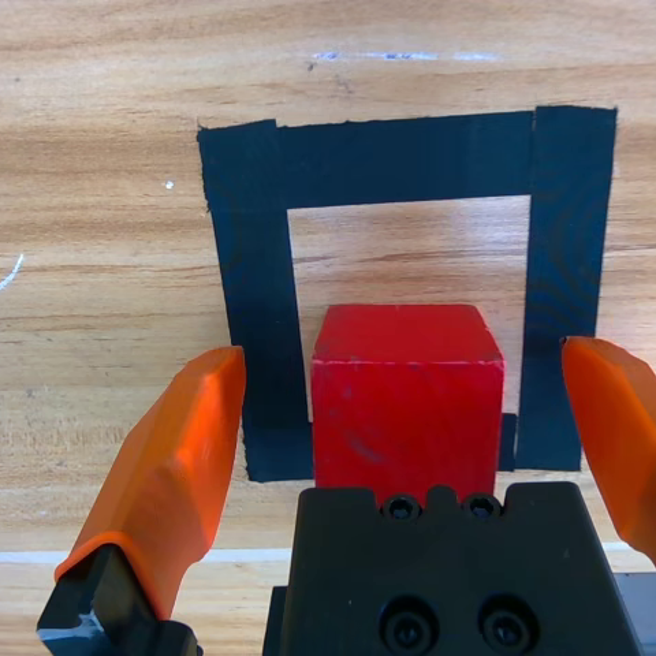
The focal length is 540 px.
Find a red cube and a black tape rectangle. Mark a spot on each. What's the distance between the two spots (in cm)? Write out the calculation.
Red cube: at (409, 395), depth ~ 11.8 cm
Black tape rectangle: at (409, 156), depth ~ 13.4 cm
Gap across the image ~ 5.8 cm
Depth gap = 13.4 - 11.8 = 1.6 cm
Straight-line distance = sqrt(gap across the image**2 + depth gap**2) = sqrt(5.8**2 + 1.6**2) = 6.0 cm
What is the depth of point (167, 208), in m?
0.140
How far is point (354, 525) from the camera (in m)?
0.069
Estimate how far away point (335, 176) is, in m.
0.136
